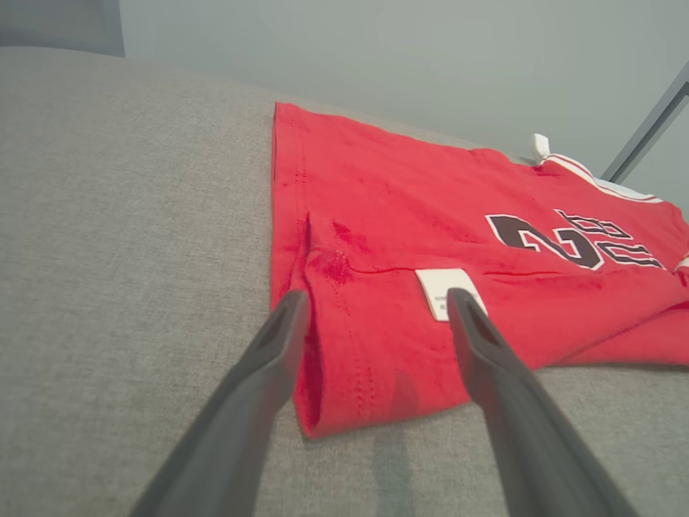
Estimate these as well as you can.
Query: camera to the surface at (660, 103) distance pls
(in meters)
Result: That's 0.592m.
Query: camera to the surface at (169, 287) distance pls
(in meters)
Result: That's 0.155m.
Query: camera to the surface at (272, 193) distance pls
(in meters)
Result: That's 0.212m.
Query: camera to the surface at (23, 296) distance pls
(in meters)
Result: That's 0.141m.
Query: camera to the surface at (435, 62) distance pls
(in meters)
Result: That's 0.561m.
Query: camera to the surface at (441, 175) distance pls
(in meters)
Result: That's 0.272m.
